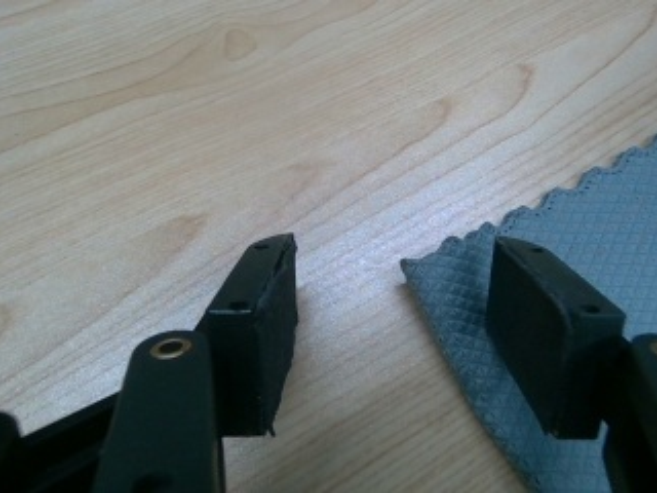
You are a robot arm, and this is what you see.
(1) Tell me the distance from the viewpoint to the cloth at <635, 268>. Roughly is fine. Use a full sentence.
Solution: The distance from the camera to the cloth at <635, 268> comes out to 11 cm.
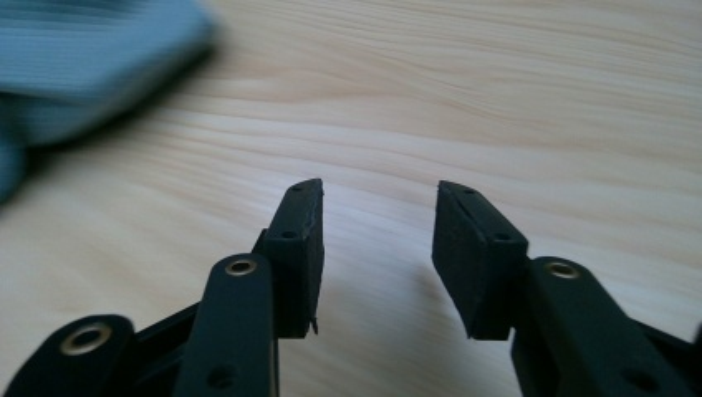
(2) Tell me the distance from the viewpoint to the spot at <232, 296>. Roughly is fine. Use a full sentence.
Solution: The distance from the camera to the spot at <232, 296> comes out to 6 cm.
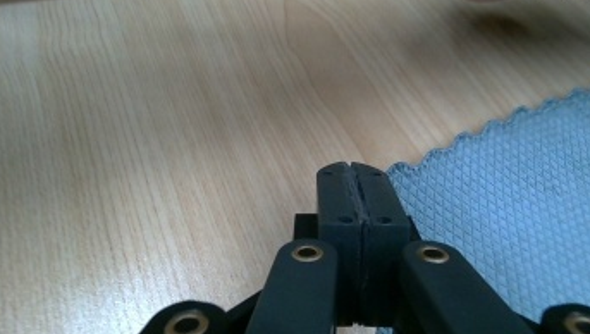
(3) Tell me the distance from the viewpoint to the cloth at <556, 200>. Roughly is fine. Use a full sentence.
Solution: The distance from the camera to the cloth at <556, 200> comes out to 12 cm.
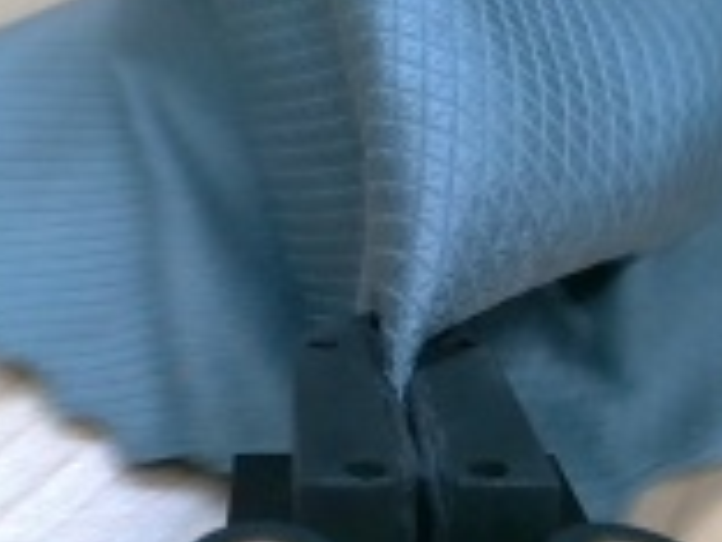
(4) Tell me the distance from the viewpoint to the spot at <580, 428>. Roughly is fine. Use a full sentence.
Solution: The distance from the camera to the spot at <580, 428> comes out to 14 cm.
